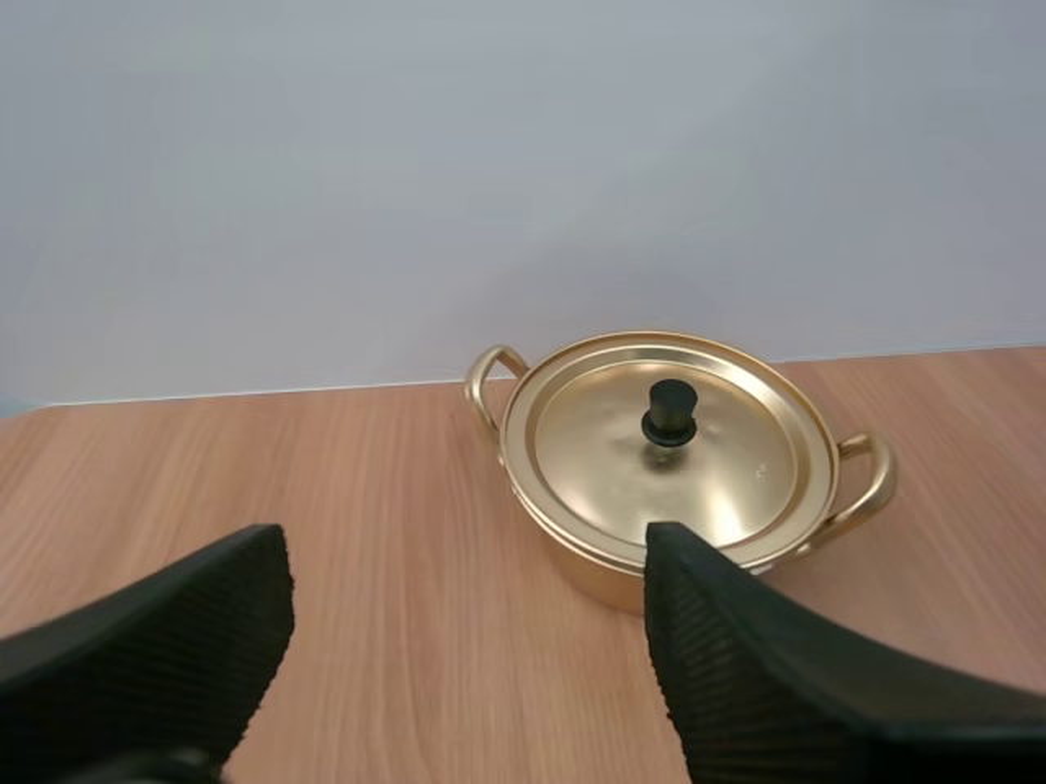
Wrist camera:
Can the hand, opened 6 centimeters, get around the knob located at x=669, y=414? Yes
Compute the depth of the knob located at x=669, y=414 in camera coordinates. 30.8 centimeters
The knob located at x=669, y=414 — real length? 3.4 centimeters
